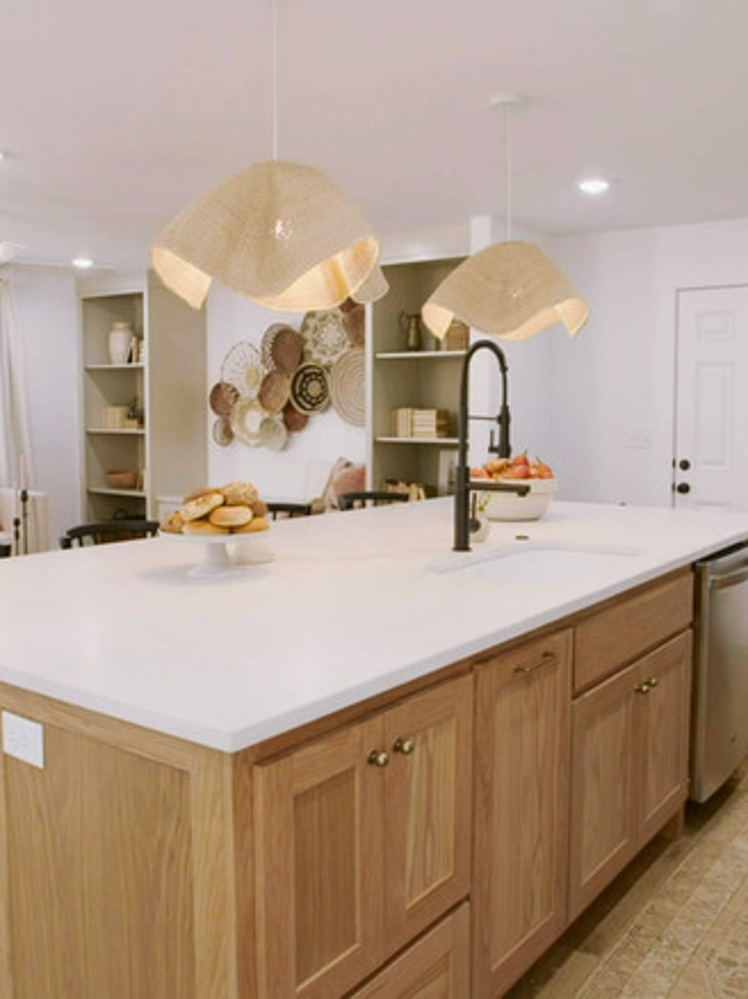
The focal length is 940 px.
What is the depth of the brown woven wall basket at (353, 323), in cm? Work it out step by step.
Edge pixels: (351, 298), (354, 348)
Physical size ≈ 32.6 cm
Size in pixels = √((354 − 351)² + (348 − 298)²) = 50 px
Distance from the camera = focal length × physical size / size in pixels = 940 × 32.6 / 50 = 612.9 cm
